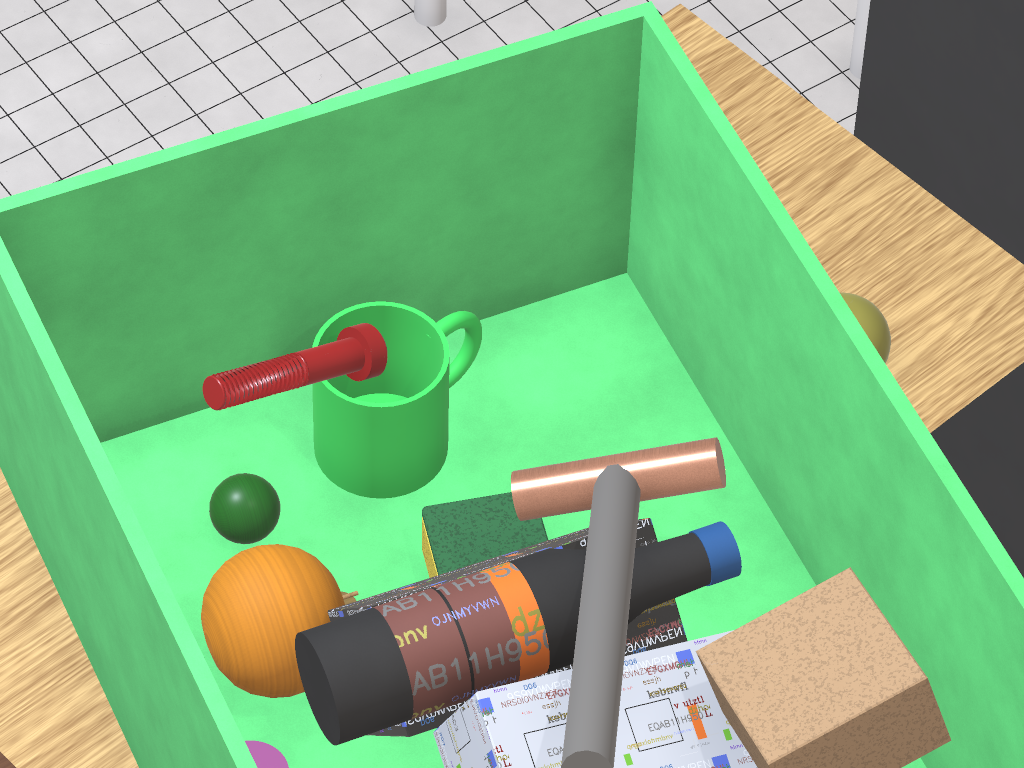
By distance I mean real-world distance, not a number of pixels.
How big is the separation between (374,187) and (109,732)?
33.6 cm

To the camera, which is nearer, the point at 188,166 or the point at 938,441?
the point at 188,166

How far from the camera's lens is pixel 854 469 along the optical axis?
2204mm

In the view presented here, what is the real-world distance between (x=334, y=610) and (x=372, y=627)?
126mm

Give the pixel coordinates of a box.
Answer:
[824, 684]

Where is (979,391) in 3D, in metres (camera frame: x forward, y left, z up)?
(2.414, -0.273, -0.004)

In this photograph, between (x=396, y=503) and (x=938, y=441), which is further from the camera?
(x=938, y=441)

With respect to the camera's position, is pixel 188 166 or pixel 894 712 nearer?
pixel 894 712

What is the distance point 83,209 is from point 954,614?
1.680ft

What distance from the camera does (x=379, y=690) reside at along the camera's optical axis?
81.28 inches

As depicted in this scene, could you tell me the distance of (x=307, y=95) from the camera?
3530mm

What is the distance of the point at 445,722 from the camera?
2081mm

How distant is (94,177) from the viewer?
2.210 metres

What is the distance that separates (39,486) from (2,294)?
130 millimetres

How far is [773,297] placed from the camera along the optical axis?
2239mm

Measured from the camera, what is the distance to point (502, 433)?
7.818 ft

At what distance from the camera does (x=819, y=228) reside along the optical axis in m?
2.493

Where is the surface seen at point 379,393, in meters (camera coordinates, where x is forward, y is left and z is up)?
(2.395, 0.077, -0.005)

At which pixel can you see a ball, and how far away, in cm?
[244, 508], 229.9 cm
